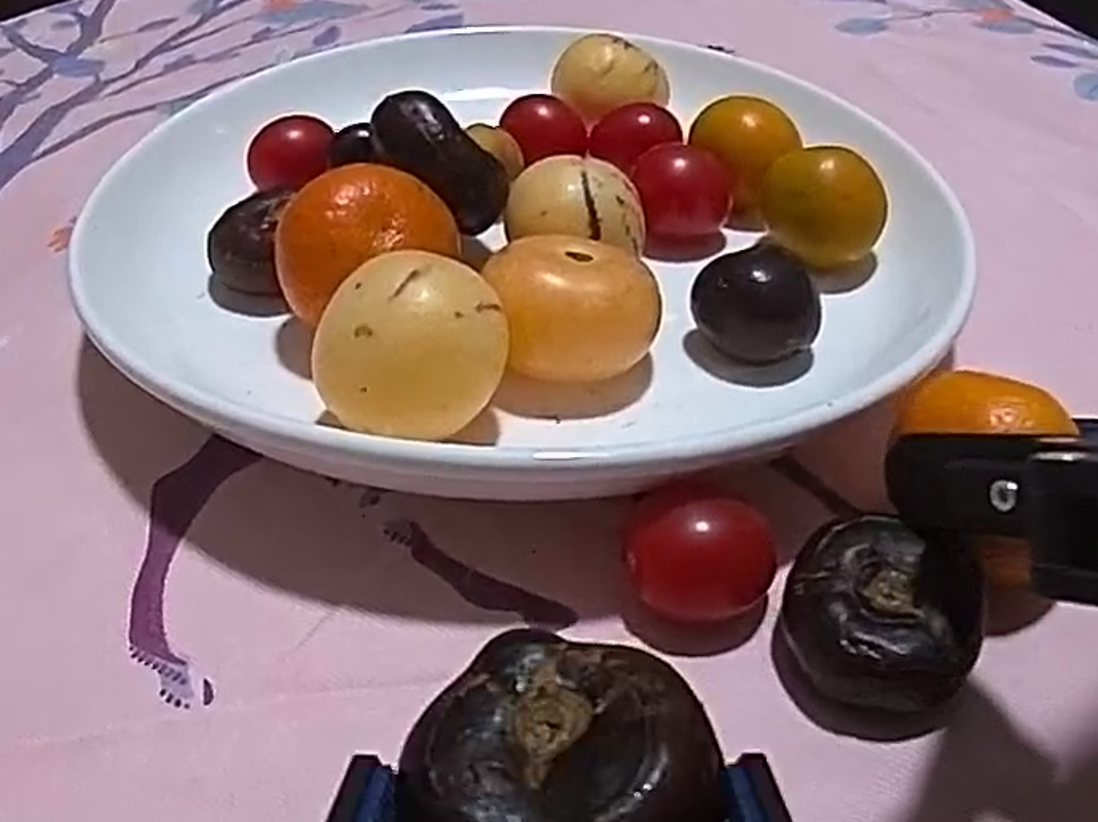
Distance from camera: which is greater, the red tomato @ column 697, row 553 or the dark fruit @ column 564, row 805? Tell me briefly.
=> Farther: the red tomato
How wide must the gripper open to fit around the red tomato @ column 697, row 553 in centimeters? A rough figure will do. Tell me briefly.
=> The red tomato @ column 697, row 553: about 3cm.
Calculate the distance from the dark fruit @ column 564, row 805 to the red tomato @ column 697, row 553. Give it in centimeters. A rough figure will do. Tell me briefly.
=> ~8cm
